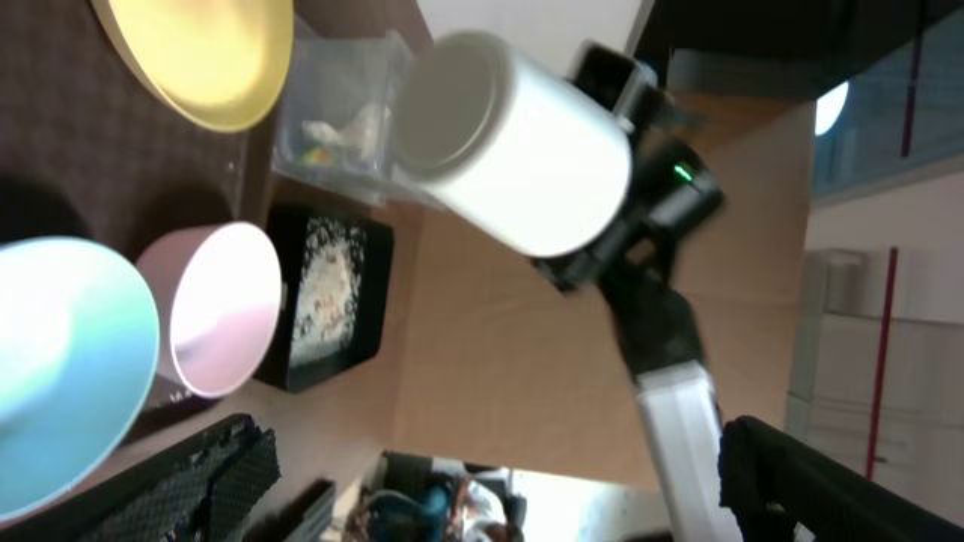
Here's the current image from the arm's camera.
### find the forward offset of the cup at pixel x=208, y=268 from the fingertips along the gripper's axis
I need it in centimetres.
25.2 cm.

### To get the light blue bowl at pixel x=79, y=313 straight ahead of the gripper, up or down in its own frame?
Down.

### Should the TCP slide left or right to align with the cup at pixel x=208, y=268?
Left.

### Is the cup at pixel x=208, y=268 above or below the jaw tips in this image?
Above.

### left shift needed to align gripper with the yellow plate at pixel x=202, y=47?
Yes.

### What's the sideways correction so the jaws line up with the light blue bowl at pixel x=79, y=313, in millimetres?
216 mm left.

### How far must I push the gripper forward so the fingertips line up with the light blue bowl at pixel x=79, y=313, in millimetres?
149 mm.

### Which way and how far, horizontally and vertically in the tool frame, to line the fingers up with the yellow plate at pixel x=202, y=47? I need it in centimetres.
19.7 cm left / 6.4 cm up.

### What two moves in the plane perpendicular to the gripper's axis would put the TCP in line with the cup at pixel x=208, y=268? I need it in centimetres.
20.4 cm left / 8.4 cm down.

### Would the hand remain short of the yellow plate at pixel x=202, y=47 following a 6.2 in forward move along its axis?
Yes.

